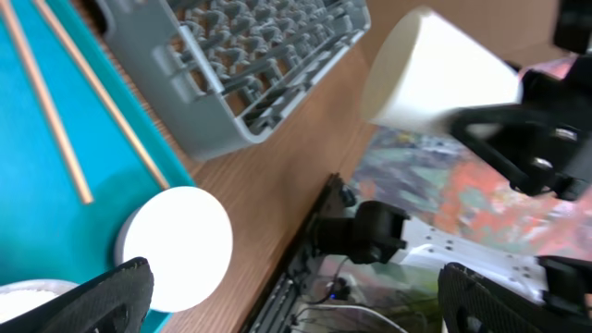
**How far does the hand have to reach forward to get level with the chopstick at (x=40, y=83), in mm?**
188

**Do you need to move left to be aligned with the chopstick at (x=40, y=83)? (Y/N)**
Y.

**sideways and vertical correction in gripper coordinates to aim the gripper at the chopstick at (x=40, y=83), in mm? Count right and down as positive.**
[-219, -25]

